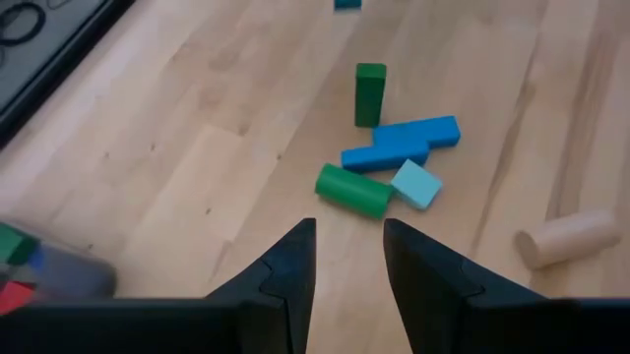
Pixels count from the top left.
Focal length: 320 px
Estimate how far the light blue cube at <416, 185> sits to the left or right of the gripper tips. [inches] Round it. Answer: 3 in right
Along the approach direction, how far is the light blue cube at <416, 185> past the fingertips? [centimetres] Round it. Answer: 16 cm
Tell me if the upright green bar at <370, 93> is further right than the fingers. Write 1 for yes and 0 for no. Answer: 1
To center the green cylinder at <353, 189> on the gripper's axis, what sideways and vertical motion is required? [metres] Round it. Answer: 0.02 m right / 0.04 m down
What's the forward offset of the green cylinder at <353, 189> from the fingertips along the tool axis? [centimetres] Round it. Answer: 15 cm
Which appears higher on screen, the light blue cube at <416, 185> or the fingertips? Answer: the light blue cube at <416, 185>
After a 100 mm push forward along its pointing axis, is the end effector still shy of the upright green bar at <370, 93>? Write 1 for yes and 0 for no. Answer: 1
